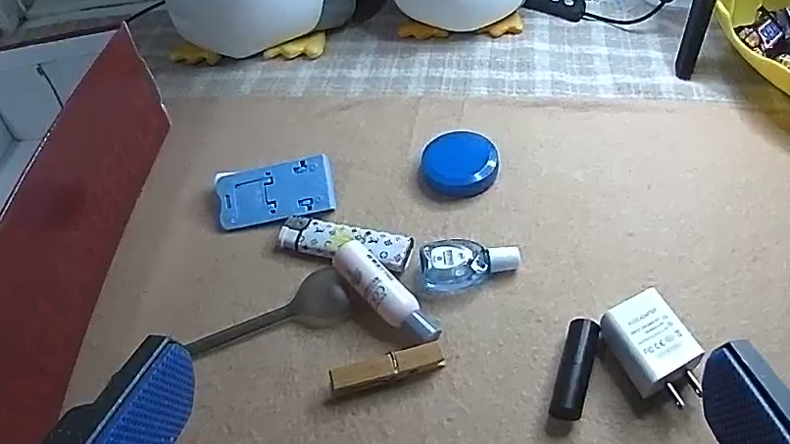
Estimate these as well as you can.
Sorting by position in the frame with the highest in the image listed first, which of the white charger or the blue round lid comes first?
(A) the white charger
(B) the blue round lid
(B)

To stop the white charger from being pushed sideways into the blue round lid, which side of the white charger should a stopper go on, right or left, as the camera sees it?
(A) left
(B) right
(A)

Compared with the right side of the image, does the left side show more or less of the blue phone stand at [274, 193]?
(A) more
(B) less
(A)

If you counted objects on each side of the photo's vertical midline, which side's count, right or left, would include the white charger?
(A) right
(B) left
(A)

